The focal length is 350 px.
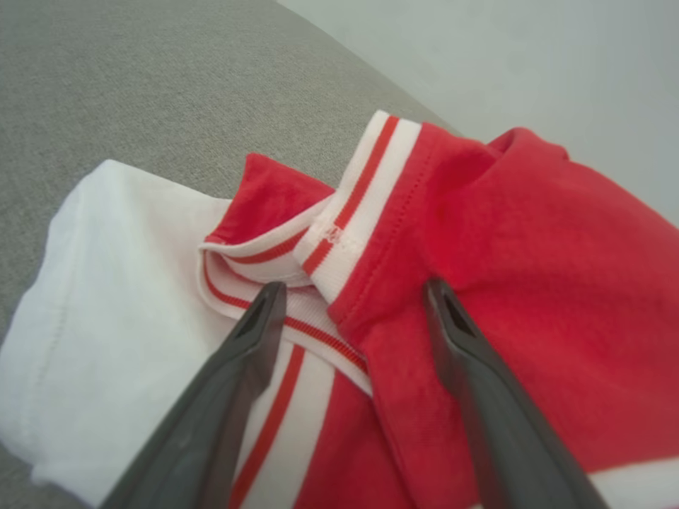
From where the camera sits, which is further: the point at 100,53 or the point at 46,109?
the point at 100,53

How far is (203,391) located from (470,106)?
0.426 m

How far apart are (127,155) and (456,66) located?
37.1 cm

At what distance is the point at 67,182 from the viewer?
0.483ft

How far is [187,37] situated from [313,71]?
3.65 inches

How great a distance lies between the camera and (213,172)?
0.558 ft

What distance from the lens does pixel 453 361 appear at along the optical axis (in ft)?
0.258

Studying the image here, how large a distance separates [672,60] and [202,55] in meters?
0.378

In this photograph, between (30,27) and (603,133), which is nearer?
(30,27)

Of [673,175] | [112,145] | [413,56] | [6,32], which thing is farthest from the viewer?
[413,56]

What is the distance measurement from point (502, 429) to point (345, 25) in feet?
1.791

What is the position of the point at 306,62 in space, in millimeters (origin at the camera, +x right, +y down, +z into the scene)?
(-27, -160, 288)

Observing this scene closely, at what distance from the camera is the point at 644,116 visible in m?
0.289

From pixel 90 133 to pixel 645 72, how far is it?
41.7 centimetres

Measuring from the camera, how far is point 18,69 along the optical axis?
0.602ft

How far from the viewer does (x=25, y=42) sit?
0.654 feet

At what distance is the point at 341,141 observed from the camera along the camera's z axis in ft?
0.718

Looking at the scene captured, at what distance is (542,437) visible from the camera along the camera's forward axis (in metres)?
0.058

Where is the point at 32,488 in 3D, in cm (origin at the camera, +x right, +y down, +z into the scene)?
(-8.1, 6.2, 9.2)

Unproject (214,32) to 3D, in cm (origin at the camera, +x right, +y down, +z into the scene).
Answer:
(-9.6, -17.1, 26.8)

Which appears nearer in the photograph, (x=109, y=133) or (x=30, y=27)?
(x=109, y=133)

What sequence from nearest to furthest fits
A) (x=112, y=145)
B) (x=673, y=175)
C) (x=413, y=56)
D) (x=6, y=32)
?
(x=112, y=145)
(x=6, y=32)
(x=673, y=175)
(x=413, y=56)

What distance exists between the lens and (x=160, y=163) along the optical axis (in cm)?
16.5
